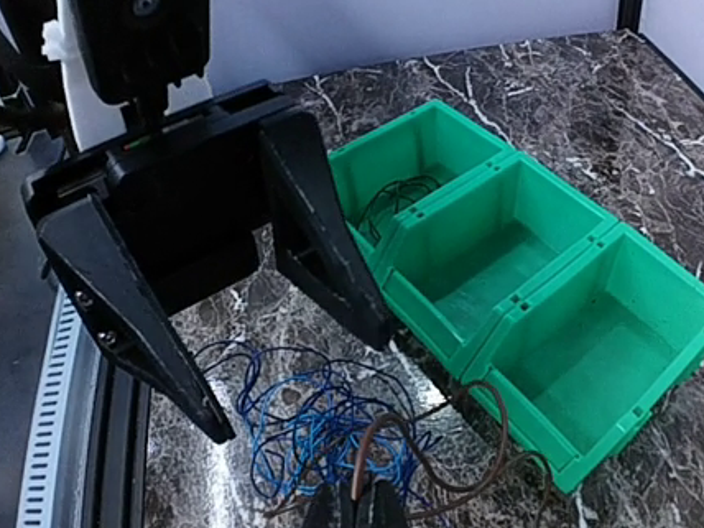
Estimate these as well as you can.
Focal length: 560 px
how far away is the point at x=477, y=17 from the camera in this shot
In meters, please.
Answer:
Approximately 0.794 m.
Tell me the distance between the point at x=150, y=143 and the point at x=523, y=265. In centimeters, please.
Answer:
Approximately 40.5 cm.
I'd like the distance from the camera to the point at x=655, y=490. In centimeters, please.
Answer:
Approximately 36.0 cm.
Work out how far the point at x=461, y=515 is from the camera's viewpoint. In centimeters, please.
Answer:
Approximately 37.7 cm.
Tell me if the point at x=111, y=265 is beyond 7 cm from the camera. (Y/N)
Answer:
Y.
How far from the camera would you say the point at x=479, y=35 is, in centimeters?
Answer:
Approximately 81.8 cm.
